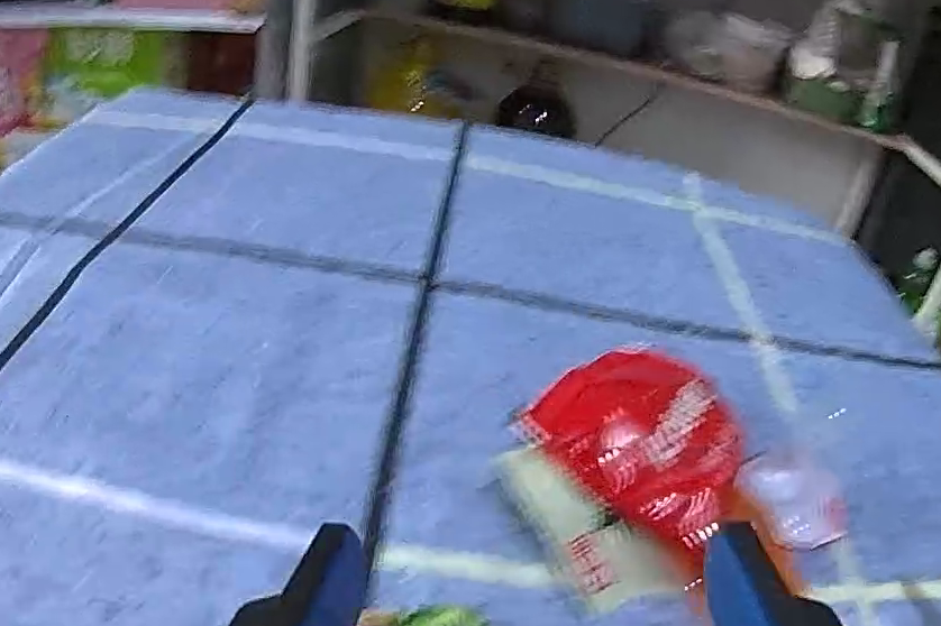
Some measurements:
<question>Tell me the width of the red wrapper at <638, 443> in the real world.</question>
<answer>2.9 in</answer>
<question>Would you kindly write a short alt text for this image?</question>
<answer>Blurry view of a gripper above colourful packets on a blue lined surface.</answer>
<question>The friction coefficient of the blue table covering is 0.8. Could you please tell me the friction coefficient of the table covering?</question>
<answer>It is 0.8.</answer>
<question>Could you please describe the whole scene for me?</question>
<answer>A blue surface crossed by dark and pale lines fills most of the view, with a shiny red packet and some paler packaging lying on the right. Two gripper fingers come in from the bottom edge. Behind the table are shelves holding bottles, bags and colourful packages.</answer>
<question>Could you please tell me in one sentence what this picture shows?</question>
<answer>A gripper's two dark-tipped blue fingers reach over a blue table with dark and pale lines, where a shiny red packet lies among other packaging.</answer>
